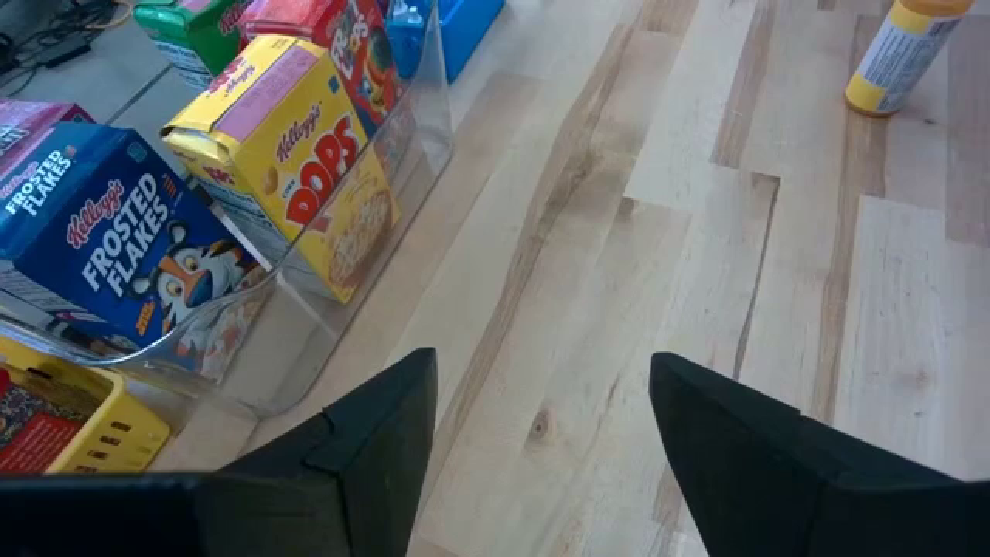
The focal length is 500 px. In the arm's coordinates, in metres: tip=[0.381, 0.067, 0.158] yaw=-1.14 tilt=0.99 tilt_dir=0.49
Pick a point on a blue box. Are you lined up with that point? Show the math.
Blue box: pixel (121, 254)
Where the gripper would land if lowered straight down: (552, 517)
Gap right in the image ≈ -0.180 m
Gap up in the image ≈ 0.086 m
Image right, in the arm's axes = (cos(yaw), sin(yaw)) = (cos(-1.14), sin(-1.14)) = (0.418, -0.909)
Image up, in the arm's axes = (-sin(yaw), cos(yaw)) = (0.909, 0.418)
Move = gap right × image right + gap up × image up = -0.180 × (0.418, -0.909) + 0.086 × (0.909, 0.418) = (0.003, 0.200) m
Target = tip + move = (0.381, 0.067) + (0.003, 0.200) = (0.384, 0.267) m
Distance to move = √(0.003² + 0.200²) = 0.200 m
Lined up (within 0.02 m)? 0.200 ≥ 0.02, so no
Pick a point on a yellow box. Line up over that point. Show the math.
Yellow box: pixel (266, 138)
Where the gripper would land if lowered straight down: (552, 517)
Gap right in the image ≈ -0.110 m
Gap up in the image ≈ 0.121 m
Image right, in the arm's axes = (cos(yaw), sin(yaw)) = (cos(-1.14), sin(-1.14)) = (0.418, -0.909)
Image up, in the arm's axes = (-sin(yaw), cos(yaw)) = (0.909, 0.418)
Move = gap right × image right + gap up × image up = -0.110 × (0.418, -0.909) + 0.121 × (0.909, 0.418) = (0.064, 0.151) m
Target = tip + move = (0.381, 0.067) + (0.064, 0.151) = (0.445, 0.218) m
Distance to move = √(0.064² + 0.151²) = 0.164 m
Already lined up (within 0.02 m)? 0.164 ≥ 0.02, so no
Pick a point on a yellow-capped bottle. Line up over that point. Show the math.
Yellow-capped bottle: pixel (891, 71)
Where the gripper would land if lowered straight down: (552, 517)
Gap right in the image ≈ 0.219 m
Gap up in the image ≈ 0.232 m
Image right, in the arm's axes = (cos(yaw), sin(yaw)) = (cos(-1.14), sin(-1.14)) = (0.418, -0.909)
Image up, in the arm's axes = (-sin(yaw), cos(yaw)) = (0.909, 0.418)
Move = gap right × image right + gap up × image up = 0.219 × (0.418, -0.909) + 0.232 × (0.909, 0.418) = (0.302, -0.102) m
Target = tip + move = (0.381, 0.067) + (0.302, -0.102) = (0.683, -0.035) m
Distance to move = √(0.302² + (-0.102)²) = 0.319 m
Already lined up (within 0.02 m)? 0.319 ≥ 0.02, so no
